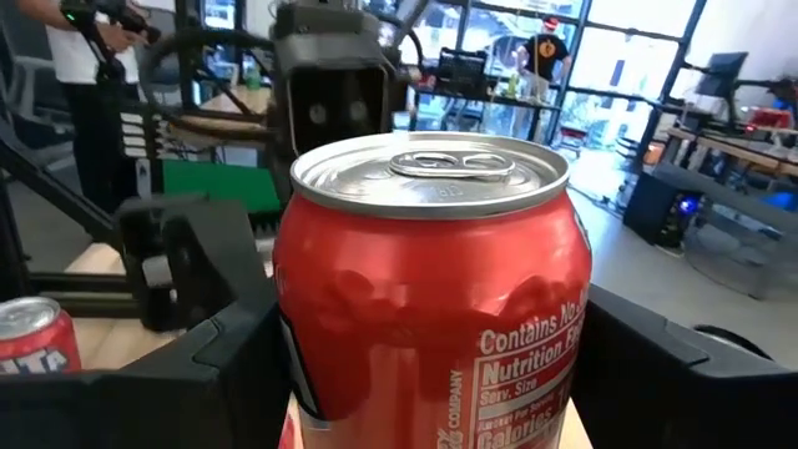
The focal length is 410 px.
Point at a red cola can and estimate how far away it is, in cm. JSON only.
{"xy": [433, 250], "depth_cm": 6.4}
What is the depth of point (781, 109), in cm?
288.4
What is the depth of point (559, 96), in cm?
422.8
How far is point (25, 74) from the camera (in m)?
2.389
